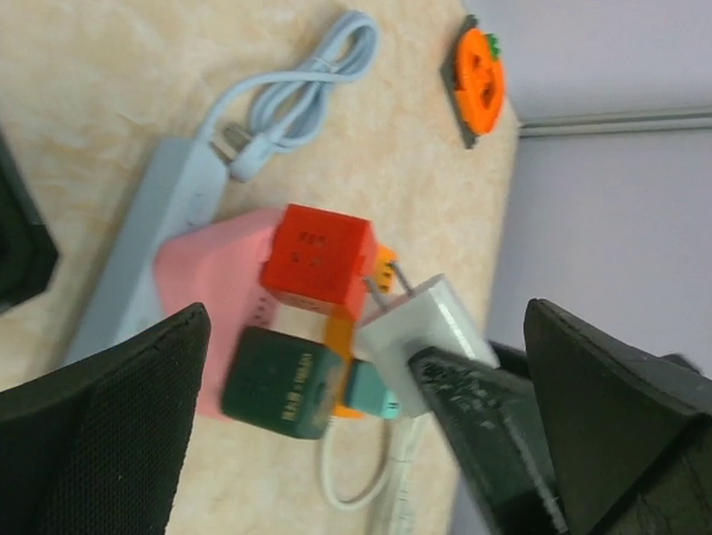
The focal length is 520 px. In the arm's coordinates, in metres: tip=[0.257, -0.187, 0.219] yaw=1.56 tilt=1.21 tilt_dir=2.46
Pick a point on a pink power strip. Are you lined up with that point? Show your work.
Pink power strip: pixel (206, 285)
Where the gripper would land if lowered vertically: (12, 272)
Offset right in the image ≈ 0.066 m
Offset up in the image ≈ -0.009 m
Image right, in the arm's axes = (cos(yaw), sin(yaw)) = (cos(1.56), sin(1.56)) = (0.011, 1.000)
Image up, in the arm's axes = (-sin(yaw), cos(yaw)) = (-1.000, 0.011)
Move = offset right × image right + offset up × image up = 0.066 × (0.011, 1.000) + (-0.009) × (-1.000, 0.011) = (0.010, 0.066) m
Target = tip + move = (0.257, -0.187) + (0.010, 0.066) = (0.267, -0.121) m
Length of the move = √(0.010² + 0.066²) = 0.067 m
Lined up (within 0.02 m)? 0.067 ≥ 0.02, so no
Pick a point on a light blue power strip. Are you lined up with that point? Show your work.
Light blue power strip: pixel (145, 237)
Where the gripper would land if lowered vertically: (12, 272)
Offset right in the image ≈ 0.051 m
Offset up in the image ≈ 0.016 m
Image right, in the arm's axes = (cos(yaw), sin(yaw)) = (cos(1.56), sin(1.56)) = (0.011, 1.000)
Image up, in the arm's axes = (-sin(yaw), cos(yaw)) = (-1.000, 0.011)
Move = offset right × image right + offset up × image up = 0.051 × (0.011, 1.000) + 0.016 × (-1.000, 0.011) = (-0.015, 0.051) m
Target = tip + move = (0.257, -0.187) + (-0.015, 0.051) = (0.242, -0.136) m
Length of the move = √((-0.015)² + 0.051²) = 0.053 m
Lined up (within 0.02 m)? 0.053 ≥ 0.02, so no
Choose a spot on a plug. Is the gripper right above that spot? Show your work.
Plug: pixel (427, 324)
Where the gripper would land if lowered vertically: (12, 272)
Offset right in the image ≈ 0.056 m
Offset up in the image ≈ -0.014 m
Image right, in the arm's axes = (cos(yaw), sin(yaw)) = (cos(1.56), sin(1.56)) = (0.011, 1.000)
Image up, in the arm's axes = (-sin(yaw), cos(yaw)) = (-1.000, 0.011)
Move = offset right × image right + offset up × image up = 0.056 × (0.011, 1.000) + (-0.014) × (-1.000, 0.011) = (0.015, 0.056) m
Target = tip + move = (0.257, -0.187) + (0.015, 0.056) = (0.272, -0.131) m
Length of the move = √(0.015² + 0.056²) = 0.058 m
Lined up (within 0.02 m)? 0.058 ≥ 0.02, so no
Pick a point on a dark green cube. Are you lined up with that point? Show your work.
Dark green cube: pixel (282, 379)
Where the gripper would land if lowered vertically: (12, 272)
Offset right in the image ≈ 0.108 m
Offset up in the image ≈ -0.069 m
Image right, in the arm's axes = (cos(yaw), sin(yaw)) = (cos(1.56), sin(1.56)) = (0.011, 1.000)
Image up, in the arm's axes = (-sin(yaw), cos(yaw)) = (-1.000, 0.011)
Move = offset right × image right + offset up × image up = 0.108 × (0.011, 1.000) + (-0.069) × (-1.000, 0.011) = (0.070, 0.107) m
Target = tip + move = (0.257, -0.187) + (0.070, 0.107) = (0.327, -0.080) m
Length of the move = √(0.070² + 0.107²) = 0.128 m
Lined up (within 0.02 m)? 0.128 ≥ 0.02, so no
